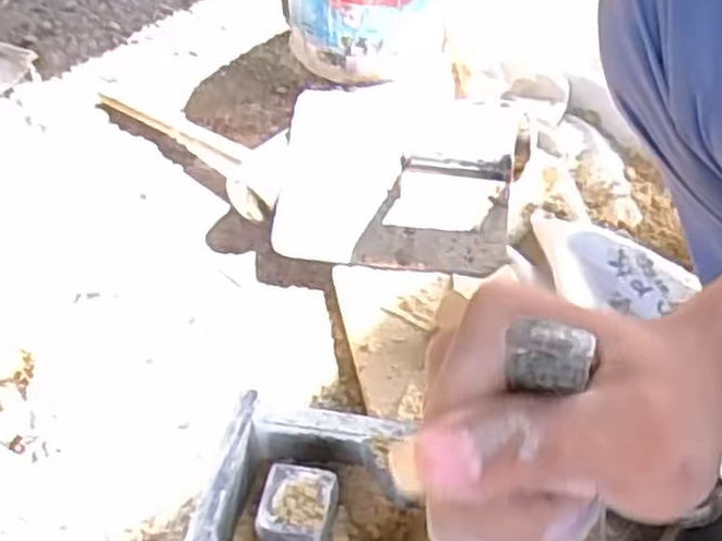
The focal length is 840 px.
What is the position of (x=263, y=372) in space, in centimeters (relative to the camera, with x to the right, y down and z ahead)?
(-7.7, 8.2, 70.5)

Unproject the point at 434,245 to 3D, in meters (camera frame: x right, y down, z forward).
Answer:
(0.065, -0.022, 0.743)

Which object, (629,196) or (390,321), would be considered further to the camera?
(629,196)

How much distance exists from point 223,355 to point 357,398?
4.69 inches

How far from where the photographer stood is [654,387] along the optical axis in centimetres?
22.0

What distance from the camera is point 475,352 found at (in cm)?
22.6

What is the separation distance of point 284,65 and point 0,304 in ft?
1.275

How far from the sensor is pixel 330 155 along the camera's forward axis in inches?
30.59

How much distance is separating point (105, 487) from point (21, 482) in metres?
0.063

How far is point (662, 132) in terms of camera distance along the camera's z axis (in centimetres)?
42.0

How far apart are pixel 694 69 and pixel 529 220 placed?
1.304 feet

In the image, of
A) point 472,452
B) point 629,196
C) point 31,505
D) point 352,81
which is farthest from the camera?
point 352,81

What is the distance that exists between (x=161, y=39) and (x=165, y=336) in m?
0.413

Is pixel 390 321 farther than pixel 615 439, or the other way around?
pixel 390 321

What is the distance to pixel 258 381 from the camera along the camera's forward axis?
0.700 meters

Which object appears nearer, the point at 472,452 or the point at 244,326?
the point at 472,452

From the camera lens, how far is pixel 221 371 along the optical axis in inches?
27.87

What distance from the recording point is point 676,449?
21.6 centimetres

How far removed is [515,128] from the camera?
811mm

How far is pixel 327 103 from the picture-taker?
0.808 meters

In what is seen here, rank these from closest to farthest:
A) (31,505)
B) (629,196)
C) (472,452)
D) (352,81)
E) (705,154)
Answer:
(472,452)
(705,154)
(31,505)
(629,196)
(352,81)

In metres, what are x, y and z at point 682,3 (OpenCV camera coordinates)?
(0.152, -0.127, 0.378)

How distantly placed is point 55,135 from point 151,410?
1.185 feet
